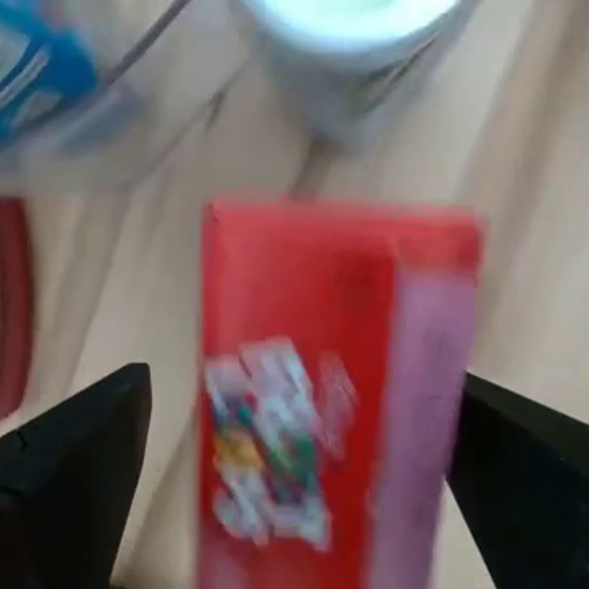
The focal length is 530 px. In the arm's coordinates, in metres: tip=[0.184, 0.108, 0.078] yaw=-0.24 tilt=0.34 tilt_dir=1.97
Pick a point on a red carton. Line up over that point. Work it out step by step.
Red carton: pixel (339, 385)
Spot straight below the gripper: (292, 391)
Gap right in the image ≈ 0.011 m
Gap up in the image ≈ 0.009 m
Image right, in the arm's axes = (cos(yaw), sin(yaw)) = (cos(-0.24), sin(-0.24)) = (0.971, -0.238)
Image up, in the arm's axes = (-sin(yaw), cos(yaw)) = (0.238, 0.971)
Move = gap right * image right + gap up * image up = 0.011 * (0.971, -0.238) + 0.009 * (0.238, 0.971) = (0.013, 0.006) m
New position = tip + move = (0.184, 0.108) + (0.013, 0.006) = (0.197, 0.114) m
Length of the move = sqrt(0.013^2 + 0.006^2) = 0.014 m
Lined up already (within 0.02 m)? 0.014 < 0.02, so yes
